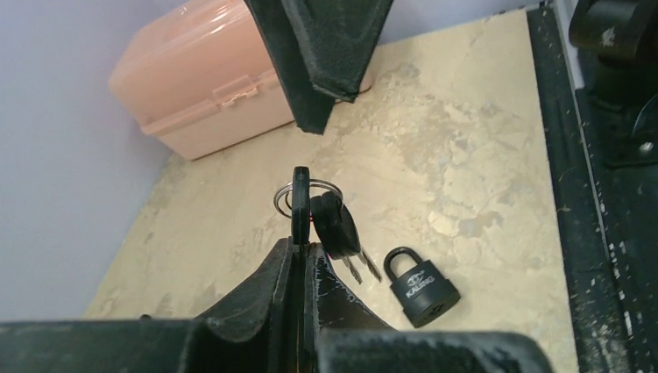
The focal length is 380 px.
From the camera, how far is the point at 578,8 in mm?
359

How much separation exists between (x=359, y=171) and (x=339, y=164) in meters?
0.040

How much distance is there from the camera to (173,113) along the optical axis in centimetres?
64.9

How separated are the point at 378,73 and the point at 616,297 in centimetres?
48.2

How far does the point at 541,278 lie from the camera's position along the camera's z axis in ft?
1.195

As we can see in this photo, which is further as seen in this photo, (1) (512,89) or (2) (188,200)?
(2) (188,200)

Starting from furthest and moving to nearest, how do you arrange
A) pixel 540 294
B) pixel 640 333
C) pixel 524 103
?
1. pixel 524 103
2. pixel 540 294
3. pixel 640 333

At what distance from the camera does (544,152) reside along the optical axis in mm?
443

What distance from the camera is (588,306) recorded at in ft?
1.098

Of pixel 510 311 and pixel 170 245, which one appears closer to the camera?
pixel 510 311

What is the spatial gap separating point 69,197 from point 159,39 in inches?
12.13

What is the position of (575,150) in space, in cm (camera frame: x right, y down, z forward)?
(28.0, -4.1, 42.9)

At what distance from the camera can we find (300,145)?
0.644 meters

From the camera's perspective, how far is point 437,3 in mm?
681

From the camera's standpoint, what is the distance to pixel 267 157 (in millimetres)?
662

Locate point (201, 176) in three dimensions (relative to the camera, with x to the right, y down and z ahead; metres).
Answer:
(-0.243, -0.018, 0.716)

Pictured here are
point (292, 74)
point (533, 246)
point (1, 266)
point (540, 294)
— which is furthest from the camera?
point (1, 266)

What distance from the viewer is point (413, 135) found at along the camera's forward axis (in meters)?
0.546

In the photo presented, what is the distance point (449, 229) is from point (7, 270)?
0.630 metres

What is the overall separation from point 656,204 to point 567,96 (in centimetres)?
17.8

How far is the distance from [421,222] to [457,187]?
0.063 m

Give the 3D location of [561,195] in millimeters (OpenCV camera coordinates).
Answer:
(249, 9, 405)

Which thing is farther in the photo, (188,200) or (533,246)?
(188,200)
